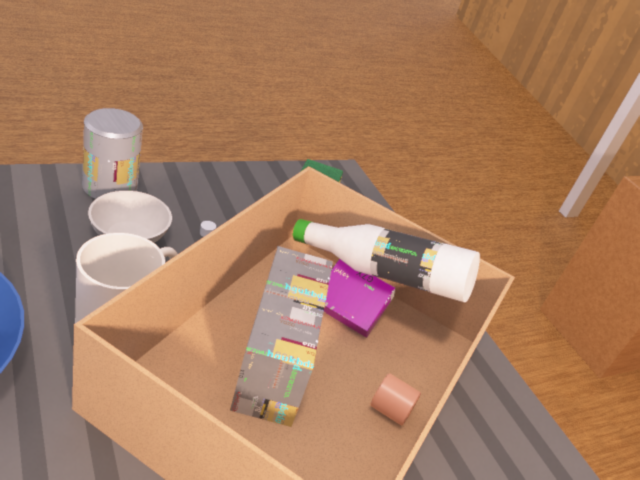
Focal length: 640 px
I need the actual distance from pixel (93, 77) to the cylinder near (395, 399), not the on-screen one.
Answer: 2.835 meters
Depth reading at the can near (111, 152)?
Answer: 0.832 meters
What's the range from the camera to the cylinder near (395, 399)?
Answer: 0.686 meters
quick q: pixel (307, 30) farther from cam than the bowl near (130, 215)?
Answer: yes
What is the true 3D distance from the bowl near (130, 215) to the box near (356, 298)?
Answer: 0.325 meters
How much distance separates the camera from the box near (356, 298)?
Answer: 0.792 meters
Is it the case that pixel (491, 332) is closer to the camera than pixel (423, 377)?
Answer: no
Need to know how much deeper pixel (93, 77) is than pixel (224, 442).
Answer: 2.569 meters
